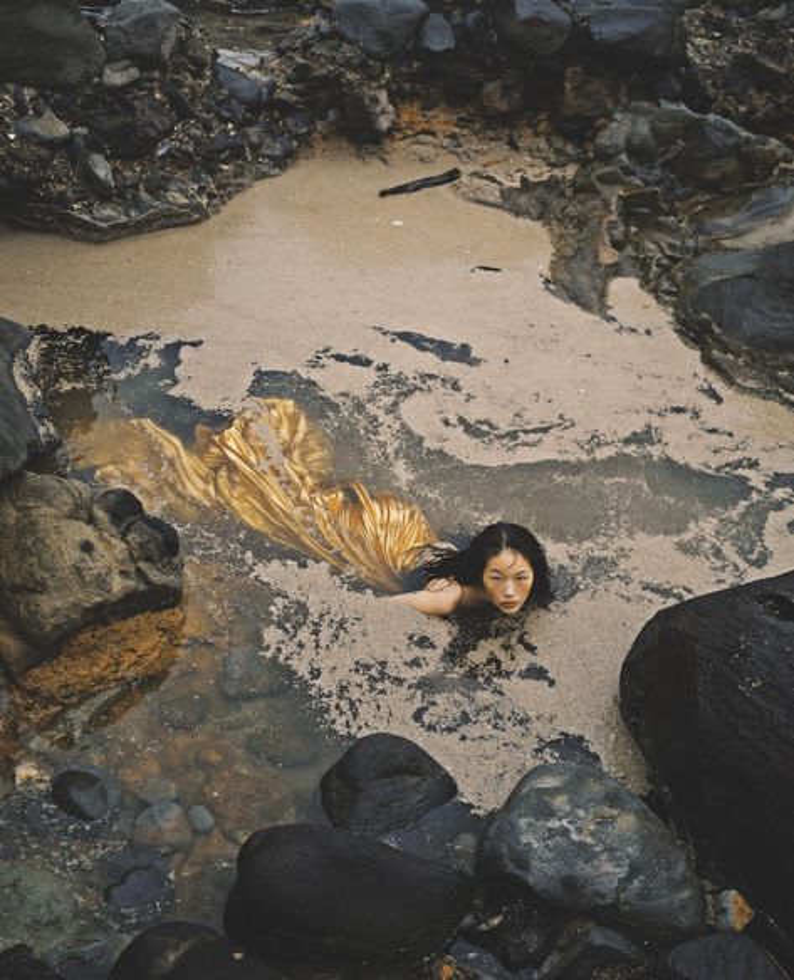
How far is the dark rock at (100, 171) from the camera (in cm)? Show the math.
Edges: (95, 152), (104, 193)
Physical size ≈ 24.0 cm
Size in pixels = √((104 − 95)² + (193 − 152)²) = 42 px
Focal length ≈ 1080 px
Distance = focal length × physical size ÷ size in pixels = 1080 × 24.0 ÷ 42 = 617.1 cm
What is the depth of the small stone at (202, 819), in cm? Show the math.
Edges: (200, 804), (200, 834)
Physical size ≈ 9.5 cm
Size in pixels = 834 − 804 = 30 px
Distance = focal length × physical size ÷ size in pixels = 1080 × 9.5 ÷ 30 = 342.0 cm
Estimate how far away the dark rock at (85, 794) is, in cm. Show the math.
Edges: (50, 794), (112, 794)
Physical size ≈ 19.9 cm
Size in pixels = 112 − 50 = 62 px
Distance = focal length × physical size ÷ size in pixels = 1080 × 19.9 ÷ 62 = 346.6 cm
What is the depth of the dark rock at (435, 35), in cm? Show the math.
Edges: (437, 12), (437, 53)
Physical size ≈ 27.4 cm
Size in pixels = 53 − 12 = 41 px
Distance = focal length × physical size ÷ size in pixels = 1080 × 27.4 ÷ 41 = 721.8 cm
